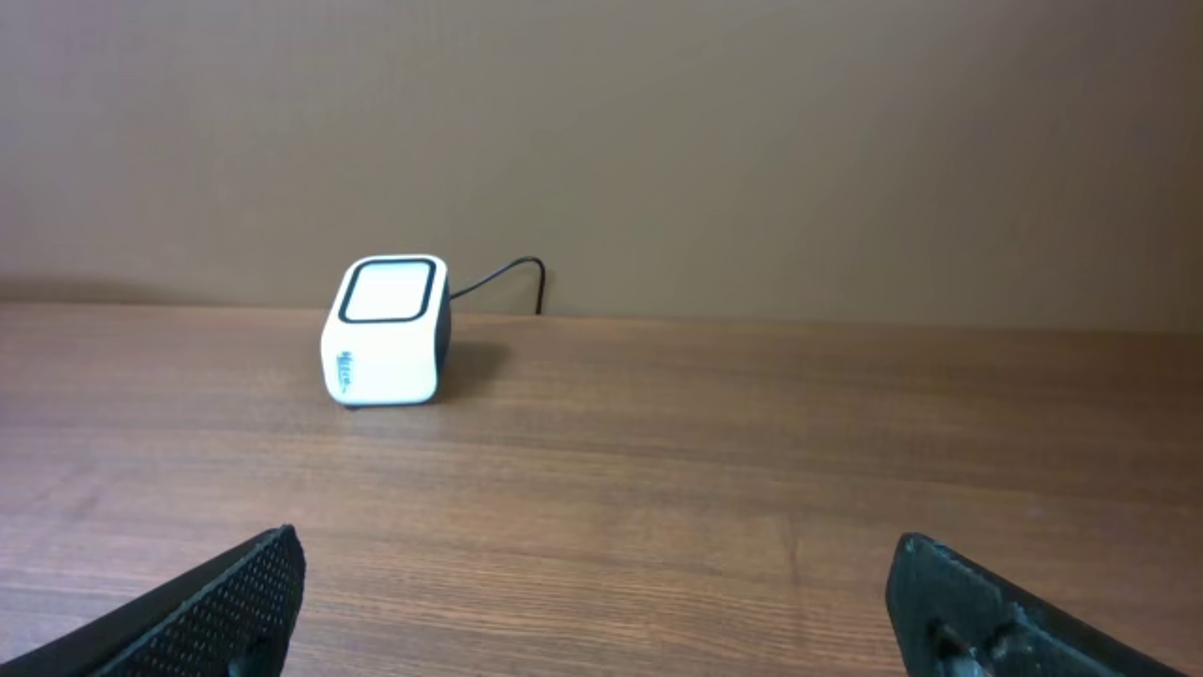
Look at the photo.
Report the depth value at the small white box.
Its depth is about 47.1 cm.
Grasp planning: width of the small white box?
Somewhere near 9.6 cm.
